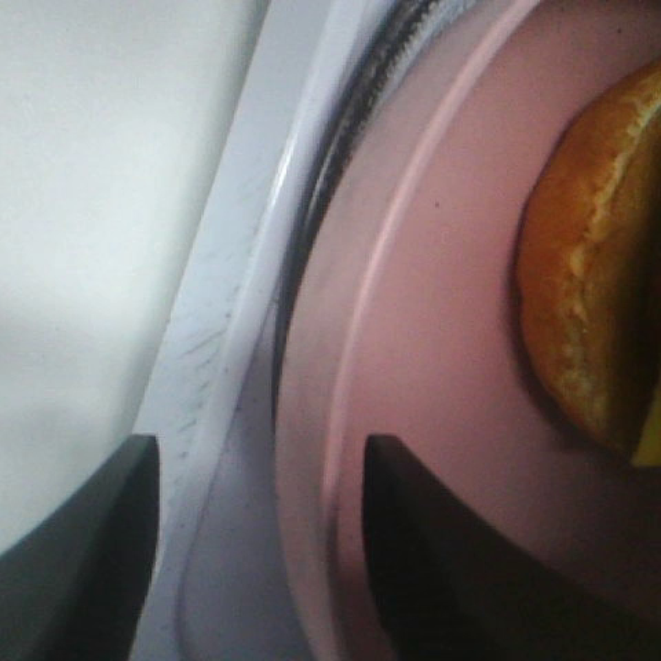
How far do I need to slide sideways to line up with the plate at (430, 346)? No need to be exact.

41 mm right or so.

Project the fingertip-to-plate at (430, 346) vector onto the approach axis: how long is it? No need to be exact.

50 mm more.

